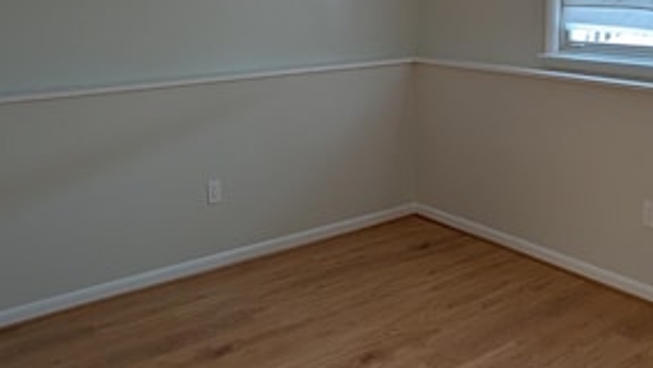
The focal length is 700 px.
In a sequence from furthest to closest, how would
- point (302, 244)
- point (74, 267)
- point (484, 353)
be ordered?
point (302, 244) → point (74, 267) → point (484, 353)

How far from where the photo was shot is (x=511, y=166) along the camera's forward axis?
385cm

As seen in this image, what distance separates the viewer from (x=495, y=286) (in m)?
3.48

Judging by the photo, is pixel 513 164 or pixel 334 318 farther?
pixel 513 164

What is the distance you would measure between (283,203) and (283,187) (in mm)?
94

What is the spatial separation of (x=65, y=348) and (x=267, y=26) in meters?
1.87

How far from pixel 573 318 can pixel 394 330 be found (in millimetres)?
815

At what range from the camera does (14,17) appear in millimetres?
3136

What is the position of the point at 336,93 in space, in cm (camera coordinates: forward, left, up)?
(410, -7, 54)

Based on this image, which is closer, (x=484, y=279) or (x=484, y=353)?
(x=484, y=353)

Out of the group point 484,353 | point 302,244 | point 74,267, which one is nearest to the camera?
point 484,353

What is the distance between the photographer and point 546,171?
3648mm

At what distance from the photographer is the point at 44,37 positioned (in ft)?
10.6

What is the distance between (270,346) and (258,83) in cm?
144

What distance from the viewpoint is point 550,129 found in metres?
3.57

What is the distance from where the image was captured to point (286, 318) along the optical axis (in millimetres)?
3284

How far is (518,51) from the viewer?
373cm

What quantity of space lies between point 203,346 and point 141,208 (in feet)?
2.82

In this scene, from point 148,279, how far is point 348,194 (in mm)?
1270

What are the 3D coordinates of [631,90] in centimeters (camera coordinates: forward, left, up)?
(310, -143, 44)

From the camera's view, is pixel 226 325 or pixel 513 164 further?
pixel 513 164

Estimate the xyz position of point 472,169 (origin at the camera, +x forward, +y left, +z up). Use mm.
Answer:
(4134, -890, 95)

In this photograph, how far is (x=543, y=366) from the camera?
108 inches
